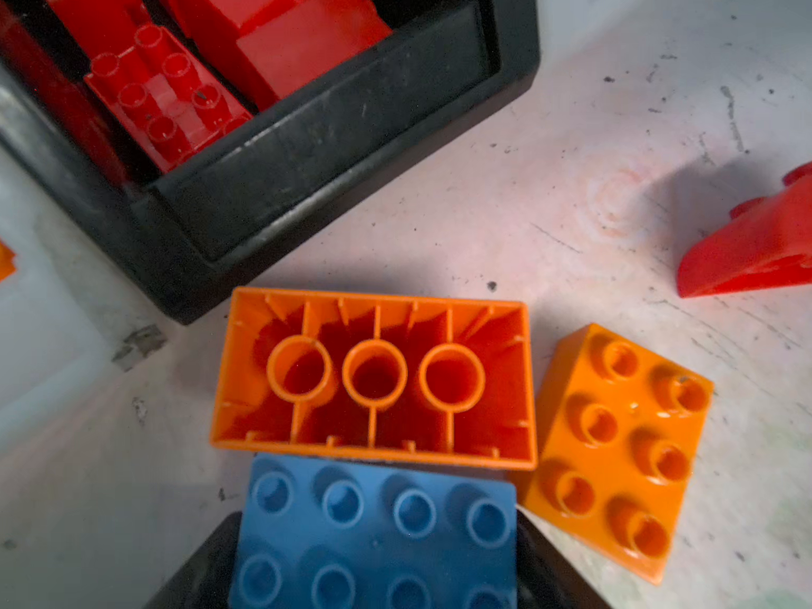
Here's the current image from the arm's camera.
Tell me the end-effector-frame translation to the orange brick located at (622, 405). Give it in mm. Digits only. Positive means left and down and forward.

[-61, -30, 6]

